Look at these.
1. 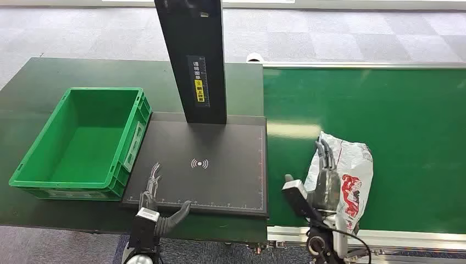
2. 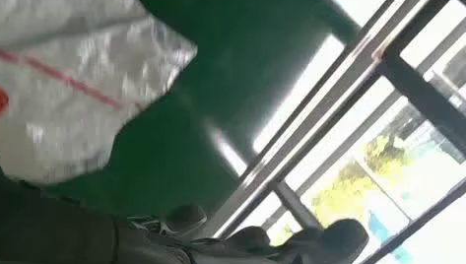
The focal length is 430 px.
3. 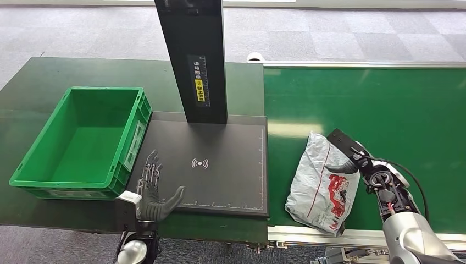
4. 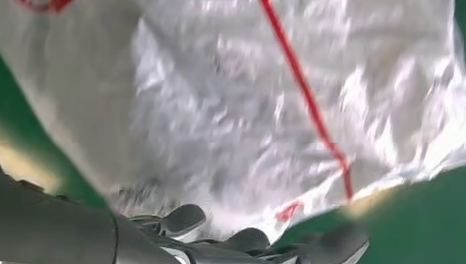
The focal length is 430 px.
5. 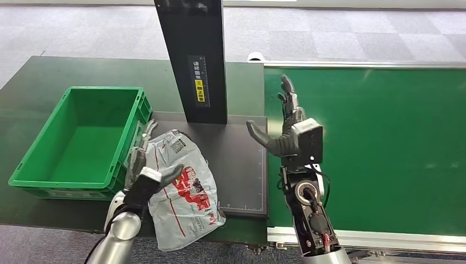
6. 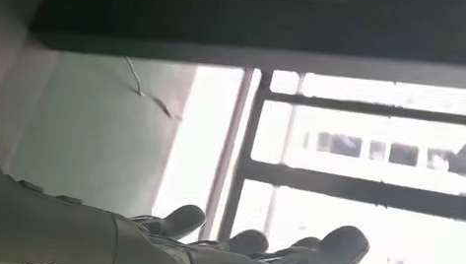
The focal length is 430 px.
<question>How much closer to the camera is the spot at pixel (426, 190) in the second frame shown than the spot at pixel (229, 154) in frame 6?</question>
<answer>0.28 m</answer>
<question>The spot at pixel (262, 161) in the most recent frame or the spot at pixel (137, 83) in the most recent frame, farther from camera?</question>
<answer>the spot at pixel (262, 161) in the most recent frame</answer>
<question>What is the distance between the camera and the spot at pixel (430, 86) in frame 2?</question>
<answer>roughly 1.69 m</answer>
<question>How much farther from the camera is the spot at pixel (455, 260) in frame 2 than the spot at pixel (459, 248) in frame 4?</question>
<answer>1.26 m</answer>
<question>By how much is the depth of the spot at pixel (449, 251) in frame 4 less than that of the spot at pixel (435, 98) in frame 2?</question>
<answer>1.31 m</answer>
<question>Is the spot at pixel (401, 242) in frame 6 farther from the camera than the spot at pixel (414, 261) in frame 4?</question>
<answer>yes</answer>
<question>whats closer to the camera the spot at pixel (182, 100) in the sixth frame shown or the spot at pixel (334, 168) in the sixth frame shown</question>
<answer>the spot at pixel (182, 100) in the sixth frame shown</answer>
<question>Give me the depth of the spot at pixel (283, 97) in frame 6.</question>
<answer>roughly 2.09 m</answer>
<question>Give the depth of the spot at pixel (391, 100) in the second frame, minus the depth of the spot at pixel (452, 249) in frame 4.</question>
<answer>1.41 m</answer>
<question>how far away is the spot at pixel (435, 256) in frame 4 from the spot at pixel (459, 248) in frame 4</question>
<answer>roughly 0.02 m</answer>
